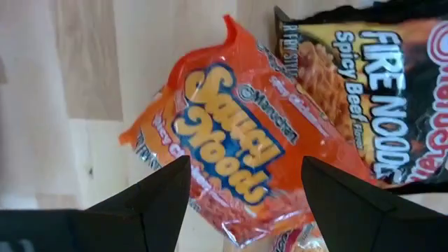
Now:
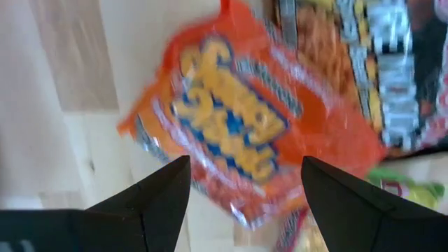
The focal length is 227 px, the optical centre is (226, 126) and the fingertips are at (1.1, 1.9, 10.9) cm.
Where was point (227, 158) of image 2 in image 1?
[221, 178]
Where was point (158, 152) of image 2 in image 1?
[155, 164]
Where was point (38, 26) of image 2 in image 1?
[56, 36]
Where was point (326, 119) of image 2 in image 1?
[320, 149]
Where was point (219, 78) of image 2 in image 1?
[220, 101]
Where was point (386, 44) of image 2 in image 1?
[381, 83]
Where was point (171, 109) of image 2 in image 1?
[172, 126]
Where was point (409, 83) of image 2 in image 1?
[401, 122]
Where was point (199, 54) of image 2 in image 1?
[203, 78]
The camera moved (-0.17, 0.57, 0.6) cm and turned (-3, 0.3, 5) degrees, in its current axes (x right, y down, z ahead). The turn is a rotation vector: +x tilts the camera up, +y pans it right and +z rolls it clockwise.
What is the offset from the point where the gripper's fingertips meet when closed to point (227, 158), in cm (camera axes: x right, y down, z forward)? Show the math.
Match in image 1: (221, 178)
Lens distortion: small
With the camera's turn undone = (221, 178) rotated by (3, -0.3, -5) degrees = (224, 166)
Parallax in y = 166 − 158 = 8 px, too small to triangulate
Estimated depth ≈ 13.8 cm
Right of the camera = (x − centre x) × depth ÷ focal length = (227 − 226) × 13.8 ÷ 227 = 0.1 cm
Down from the camera = (y − centre y) × depth ÷ focal length = (158 − 126) × 13.8 ÷ 227 = 1.9 cm
From the fingertips = (right, down, depth) − fingertips = (0.1, 1.9, 13.8) − (1.1, 1.9, 10.9) = (-1.0, 0.0, 2.9) cm
Between the fingers? no
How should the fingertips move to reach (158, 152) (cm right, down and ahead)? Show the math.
Match in image 1: (155, 164)
Lens distortion: small
With the camera's turn undone = (155, 164) rotated by (3, -0.3, -5) degrees = (157, 158)
Parallax in y = 158 − 152 = 6 px, too small to triangulate
Estimated depth ≈ 14.7 cm
Right of the camera = (x − centre x) × depth ÷ focal length = (158 − 226) × 14.7 ÷ 227 = -4.4 cm
Down from the camera = (y − centre y) × depth ÷ focal length = (152 − 126) × 14.7 ÷ 227 = 1.7 cm
From the fingertips = (right, down, depth) − fingertips = (-4.4, 1.7, 14.7) − (1.1, 1.9, 10.9) = (-5.5, -0.2, 3.8) cm
Between the fingers? no
